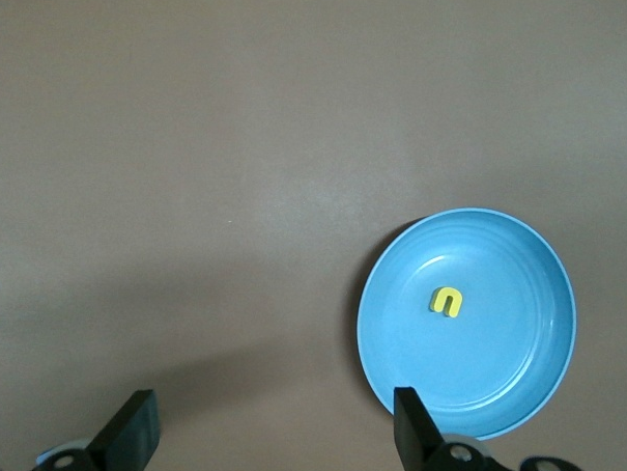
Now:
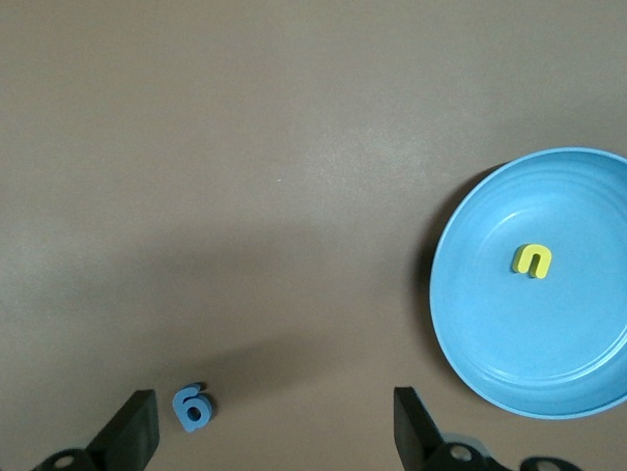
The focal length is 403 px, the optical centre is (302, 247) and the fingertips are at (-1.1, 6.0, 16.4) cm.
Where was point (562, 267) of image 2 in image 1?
[471, 308]
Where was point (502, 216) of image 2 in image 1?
[422, 261]
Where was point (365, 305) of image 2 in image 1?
[301, 336]
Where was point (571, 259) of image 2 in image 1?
[478, 302]
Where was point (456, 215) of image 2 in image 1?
[382, 258]
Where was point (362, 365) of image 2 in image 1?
[297, 391]
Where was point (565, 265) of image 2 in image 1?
[473, 306]
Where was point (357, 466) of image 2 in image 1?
out of view
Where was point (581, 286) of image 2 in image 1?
[487, 325]
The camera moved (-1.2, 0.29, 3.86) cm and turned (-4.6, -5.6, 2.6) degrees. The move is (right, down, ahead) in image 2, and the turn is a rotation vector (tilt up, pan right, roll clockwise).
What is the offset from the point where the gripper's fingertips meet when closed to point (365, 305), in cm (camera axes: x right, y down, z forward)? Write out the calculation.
Same point in image 1: (301, 336)
Lens distortion: small
Corrected for the turn = (301, 336) rotated by (4.6, 5.6, -2.6) degrees = (344, 302)
Parallax in x = 344 - 365 = -21 px
Pixels from centre = 344 - 302 = 42 px
Depth = (focal length * move right - pixels from centre * move ahead) / parallax = (403 * (-1.2) - 42 * 3.86) / (-21) = (-483.6 - 162.12) / (-21) = -645.72 / (-21) = 30.7 cm
Right of the camera = (x - centre x) * depth / focal length = (365 - 302) * 30.7 / 403 = 4.8 cm
Down from the camera = (y - centre y) * depth / focal length = (305 - 247) * 30.7 / 403 = 4.4 cm
Offset = (right, down, depth) - fingertips = (4.8, 4.4, 30.7) - (-1.1, 6.0, 16.4) = (5.9, -1.6, 14.3) cm
Between the fingers? no
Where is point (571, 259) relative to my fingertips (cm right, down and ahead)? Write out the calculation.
Same point in image 1: (478, 302)
Lens distortion: small
Corrected for the turn = (478, 302) rotated by (4.6, 5.6, -2.6) degrees = (527, 262)
Parallax in x = 527 - 571 = -44 px
Pixels from centre = 527 - 302 = 225 px
Depth = (focal length * move right - pixels from centre * move ahead) / parallax = (403 * (-1.2) - 225 * 3.86) / (-44) = (-483.6 - 868.5) / (-44) = -1352.1 / (-44) = 30.7 cm
Right of the camera: about 20.8 cm
Down from the camera: about 1.0 cm
Offset = (right, down, depth) - fingertips = (20.8, 1.0, 30.7) - (-1.1, 6.0, 16.4) = (21.9, -5.0, 14.3) cm
Between the fingers? no
